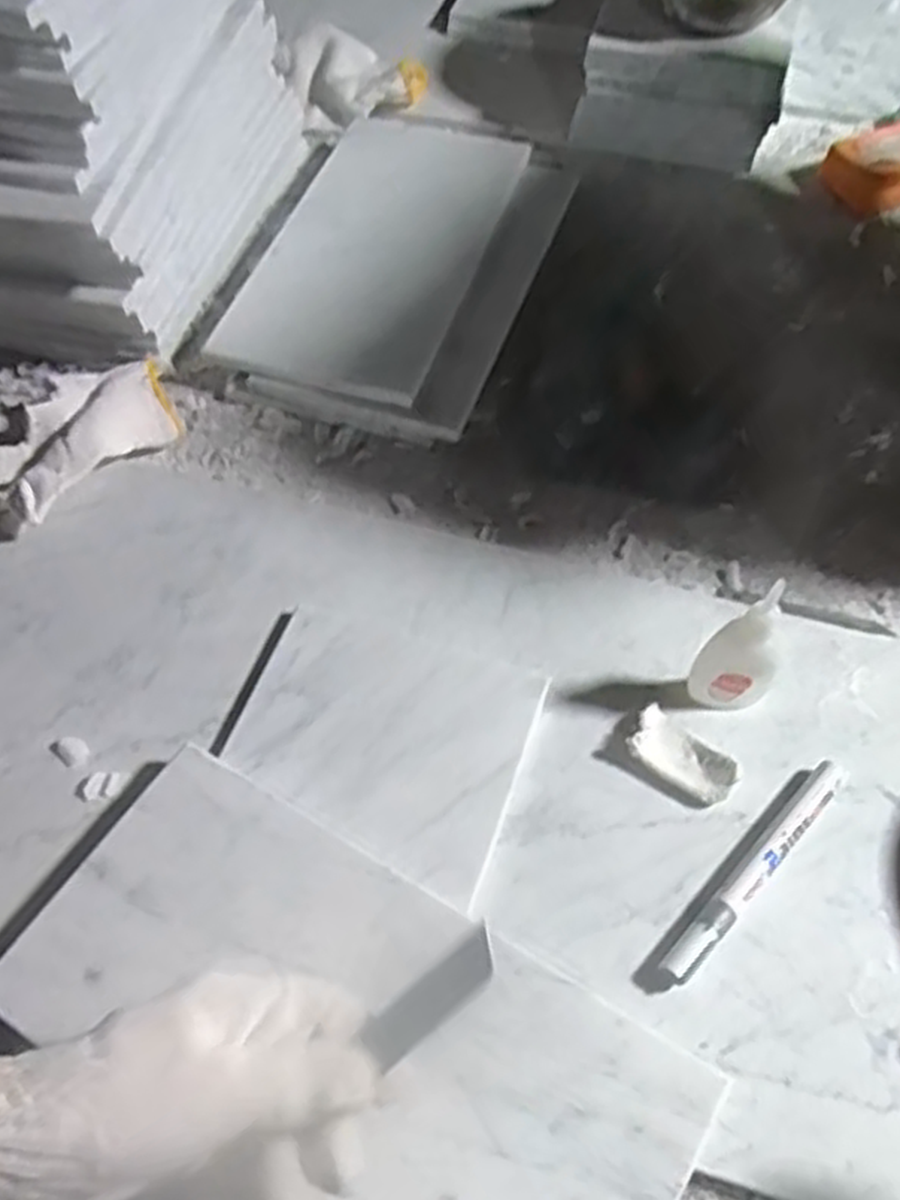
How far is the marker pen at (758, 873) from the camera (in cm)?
45.0
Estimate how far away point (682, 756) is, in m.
0.475
